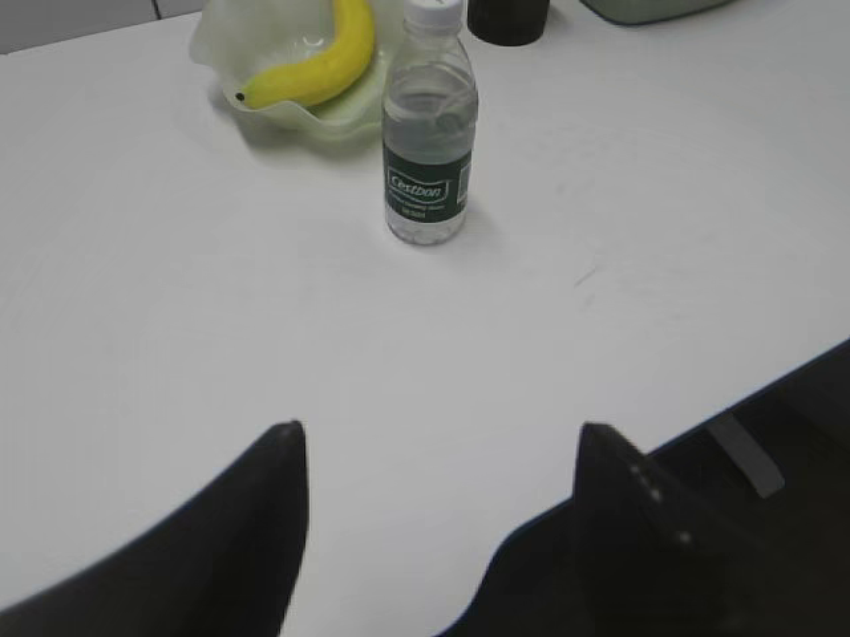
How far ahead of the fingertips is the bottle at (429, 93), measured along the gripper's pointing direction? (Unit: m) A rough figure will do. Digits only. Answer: 0.30
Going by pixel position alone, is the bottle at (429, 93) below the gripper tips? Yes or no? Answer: no
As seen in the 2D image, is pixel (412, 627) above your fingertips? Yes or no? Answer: no
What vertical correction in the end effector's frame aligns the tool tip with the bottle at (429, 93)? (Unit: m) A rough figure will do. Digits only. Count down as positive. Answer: -0.05
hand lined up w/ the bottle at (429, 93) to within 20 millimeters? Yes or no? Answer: no
